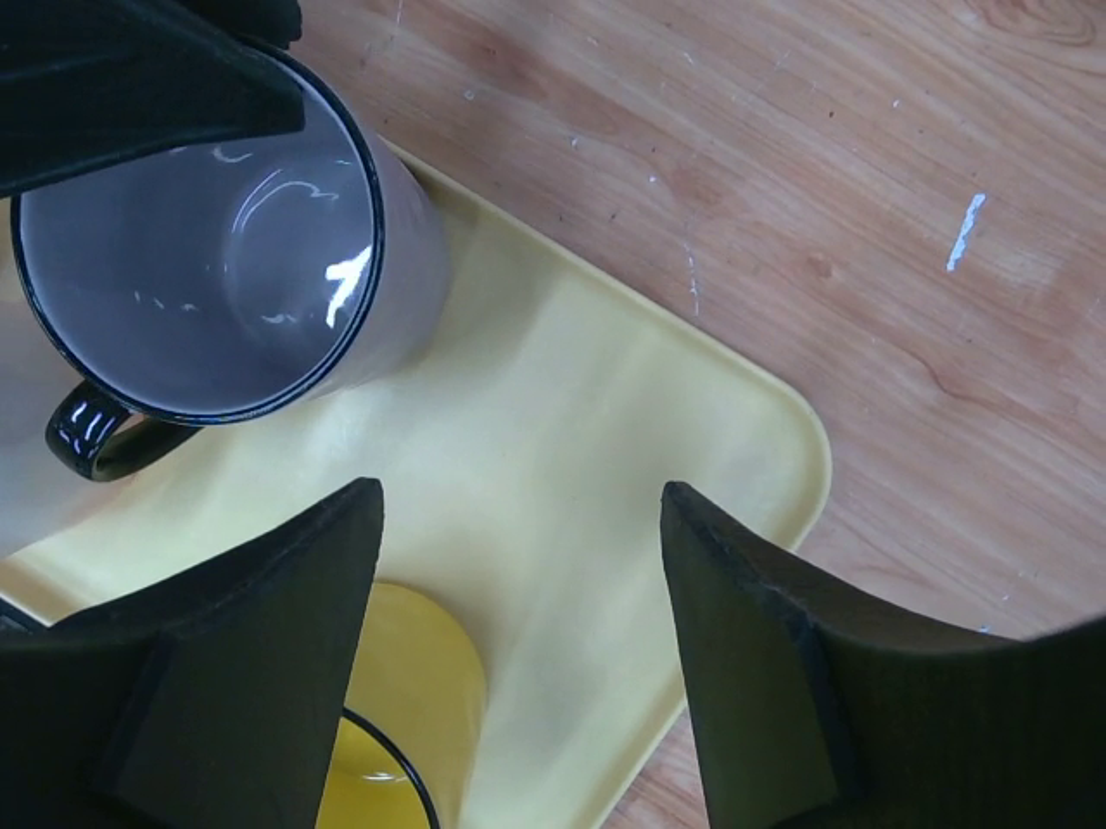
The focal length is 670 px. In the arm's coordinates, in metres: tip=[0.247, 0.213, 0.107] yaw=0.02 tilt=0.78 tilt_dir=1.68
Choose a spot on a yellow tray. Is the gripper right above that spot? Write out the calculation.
Yellow tray: pixel (524, 449)
Where the gripper would land: (550, 441)
Error right in the picture ~ -0.009 m
Error up in the picture ~ -0.004 m
Picture right, in the arm's axes = (cos(yaw), sin(yaw)) = (cos(0.02), sin(0.02)) = (1.000, 0.020)
Picture up, in the arm's axes = (-sin(yaw), cos(yaw)) = (-0.020, 1.000)
Move = error right * picture right + error up * picture up = -0.009 * (1.000, 0.020) + (-0.004) * (-0.020, 1.000) = (-0.009, -0.004) m
Target = tip + move = (0.247, 0.213) + (-0.009, -0.004) = (0.238, 0.209) m
Length of the move = sqrt((-0.009)**2 + (-0.004)**2) = 0.010 m
Lined up (within 0.02 m)? 0.010 < 0.02, so yes
